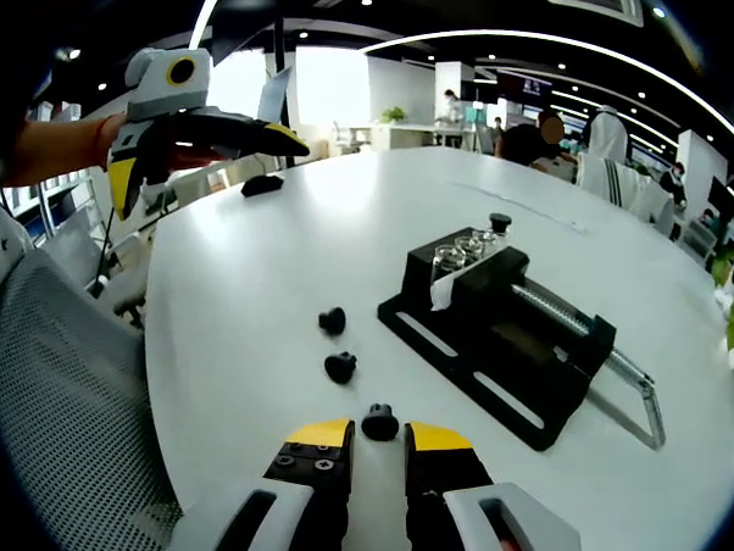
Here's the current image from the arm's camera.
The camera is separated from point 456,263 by 15.4 cm.
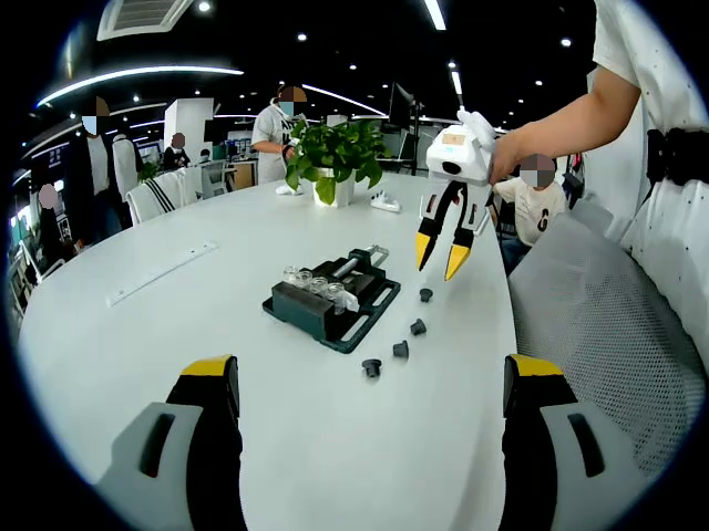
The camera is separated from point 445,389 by 18.9 cm.
